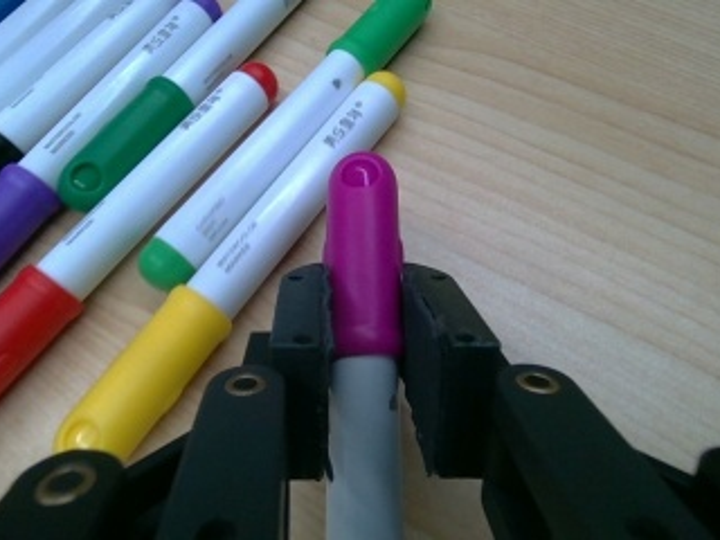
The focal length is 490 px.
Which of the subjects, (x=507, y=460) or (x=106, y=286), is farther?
(x=106, y=286)

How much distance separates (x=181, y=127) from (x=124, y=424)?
8.4 cm

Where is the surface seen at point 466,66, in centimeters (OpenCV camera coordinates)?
(3.6, -7.0, 17.1)

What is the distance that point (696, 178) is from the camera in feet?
0.497

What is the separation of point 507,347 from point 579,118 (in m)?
0.083

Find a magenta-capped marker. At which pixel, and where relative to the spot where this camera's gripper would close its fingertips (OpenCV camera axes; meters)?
(363,255), offset (0.000, -0.009, -0.017)

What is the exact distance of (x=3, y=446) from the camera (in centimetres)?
11.4

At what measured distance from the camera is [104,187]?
0.434 feet

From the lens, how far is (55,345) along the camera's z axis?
12.5cm

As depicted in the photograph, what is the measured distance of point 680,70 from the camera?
170mm

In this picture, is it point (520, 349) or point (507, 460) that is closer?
point (507, 460)

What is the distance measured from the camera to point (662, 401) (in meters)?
0.123

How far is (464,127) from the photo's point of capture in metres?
0.159

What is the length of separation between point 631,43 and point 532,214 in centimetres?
8.2

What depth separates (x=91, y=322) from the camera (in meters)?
0.128

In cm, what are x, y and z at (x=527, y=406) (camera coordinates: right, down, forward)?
(2.1, 1.7, 6.3)

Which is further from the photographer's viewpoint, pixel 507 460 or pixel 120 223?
pixel 120 223

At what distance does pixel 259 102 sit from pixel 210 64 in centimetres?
2.1
